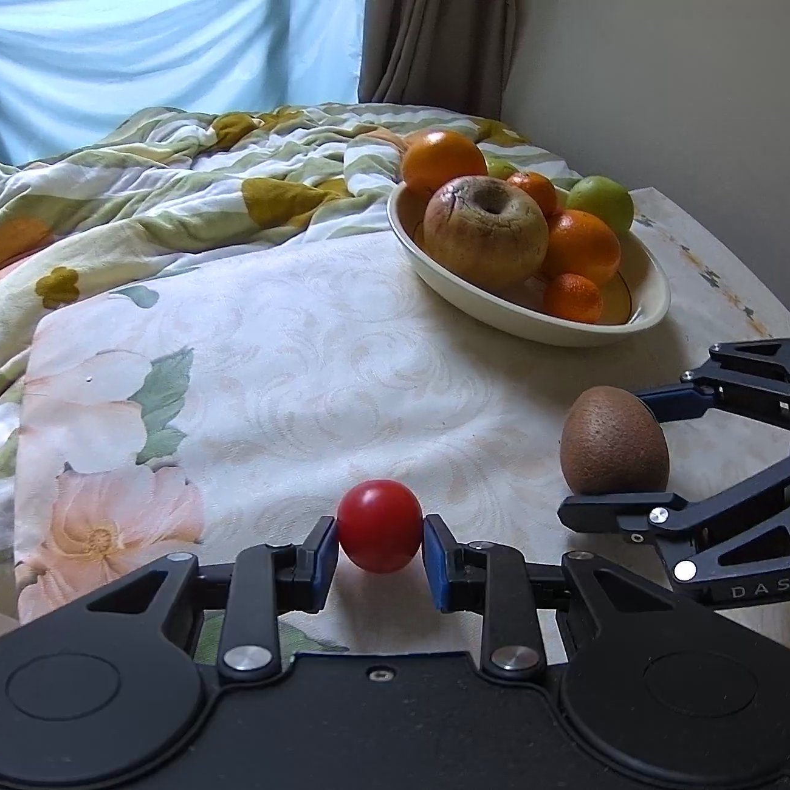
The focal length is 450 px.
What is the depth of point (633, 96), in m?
0.735
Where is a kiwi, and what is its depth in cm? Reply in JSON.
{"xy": [612, 442], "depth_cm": 16.4}
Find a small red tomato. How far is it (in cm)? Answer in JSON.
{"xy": [380, 516], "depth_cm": 14.0}
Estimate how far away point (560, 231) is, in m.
0.245
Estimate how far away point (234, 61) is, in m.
0.960
